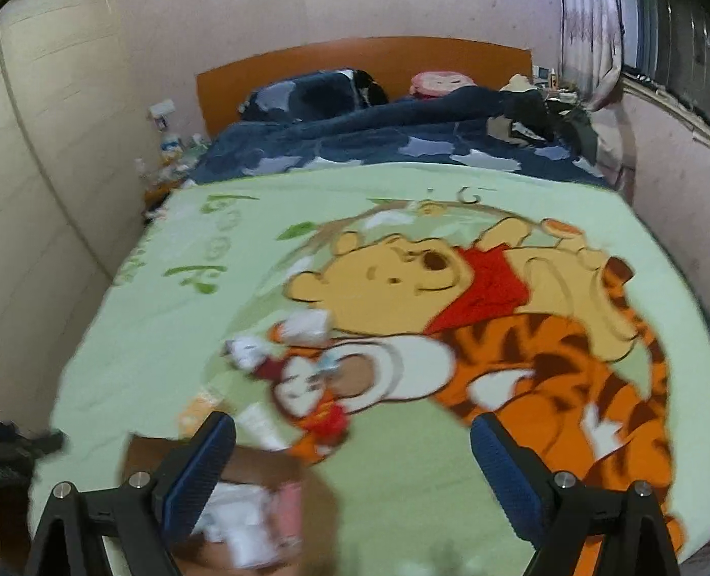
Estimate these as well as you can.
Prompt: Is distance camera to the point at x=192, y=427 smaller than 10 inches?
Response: no

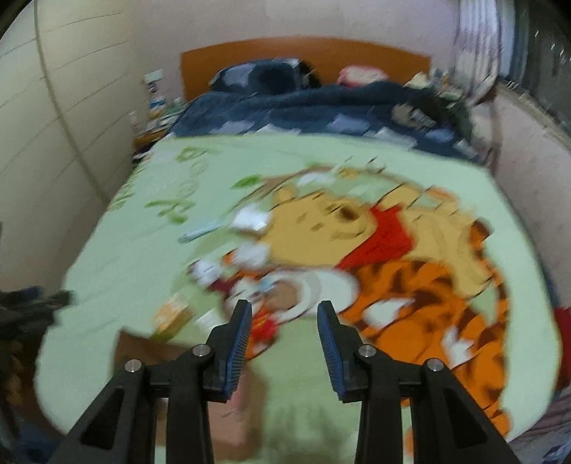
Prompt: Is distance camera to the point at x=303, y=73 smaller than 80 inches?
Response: yes

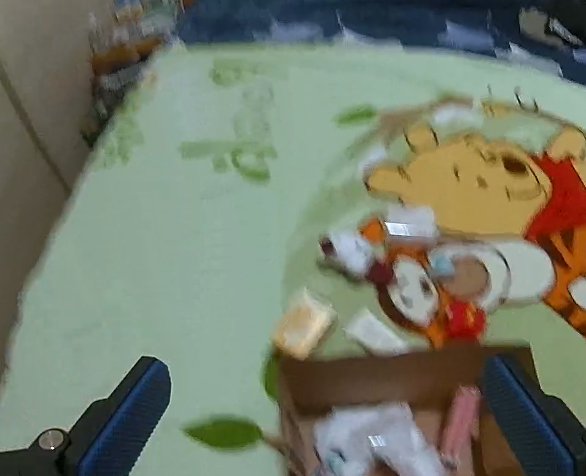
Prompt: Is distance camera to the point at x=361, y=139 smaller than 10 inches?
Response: no

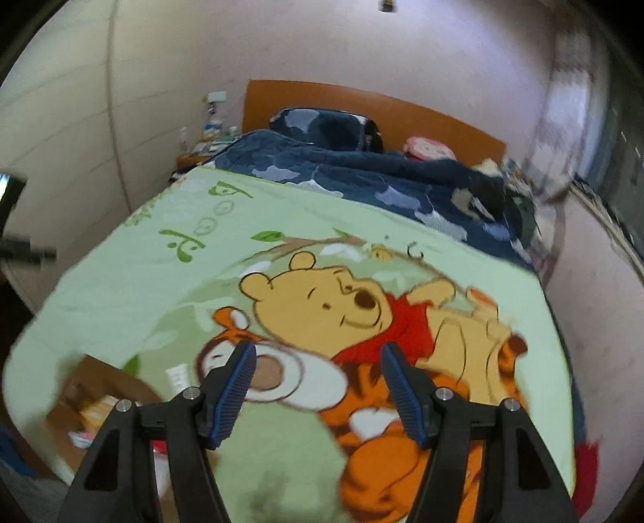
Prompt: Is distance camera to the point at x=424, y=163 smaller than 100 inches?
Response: yes

